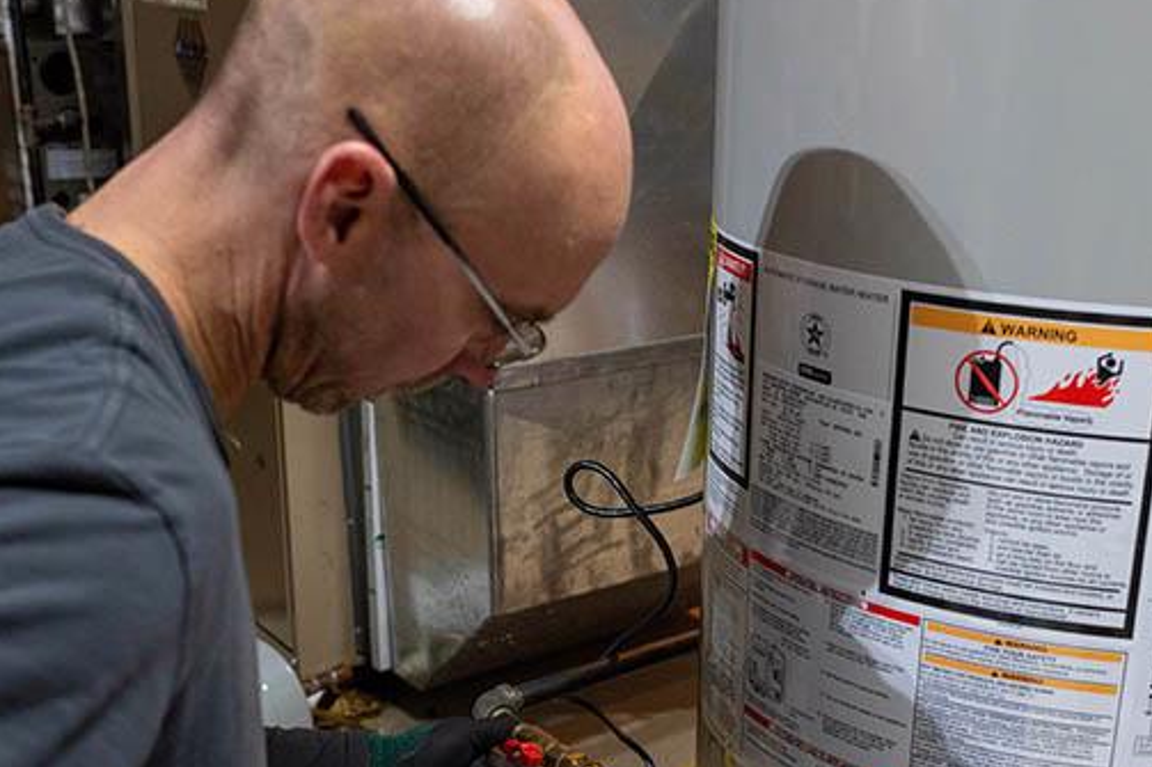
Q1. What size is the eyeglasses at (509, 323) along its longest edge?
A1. Roughly 6.9 in

